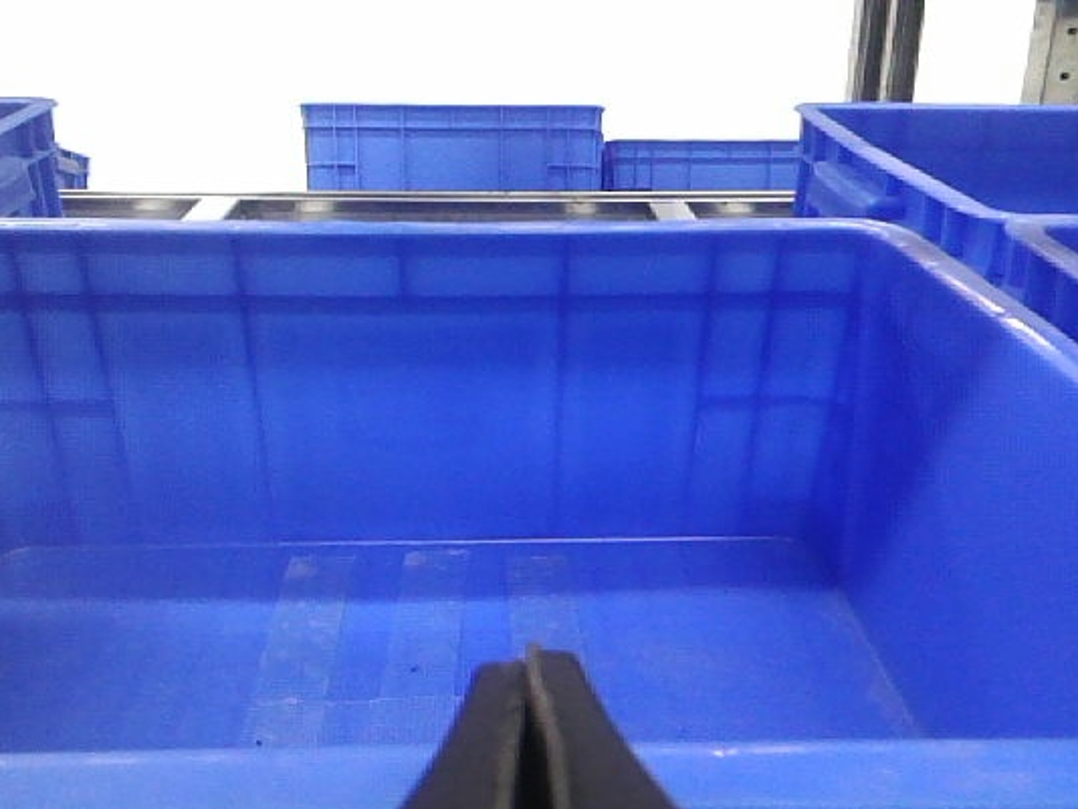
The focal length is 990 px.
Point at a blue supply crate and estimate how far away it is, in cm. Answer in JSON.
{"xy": [364, 146], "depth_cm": 145.7}
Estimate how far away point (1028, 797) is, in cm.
15.6
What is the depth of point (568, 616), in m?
0.444
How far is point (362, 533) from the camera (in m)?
0.486
